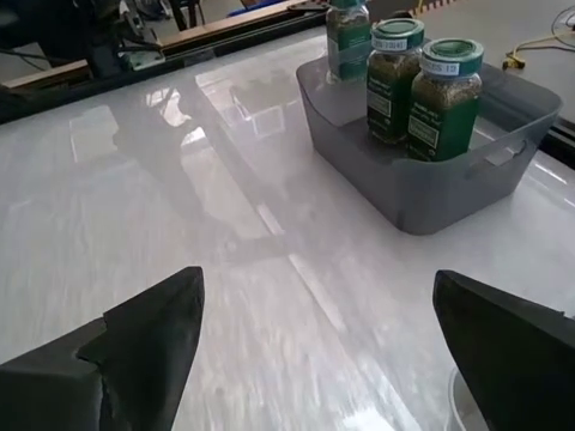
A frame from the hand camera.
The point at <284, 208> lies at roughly 14.1 in from the camera.
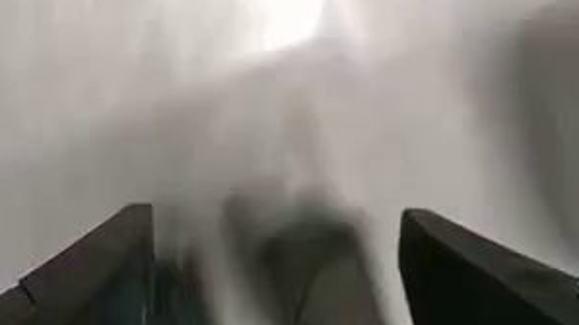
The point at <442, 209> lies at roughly 10.6 in from the camera.
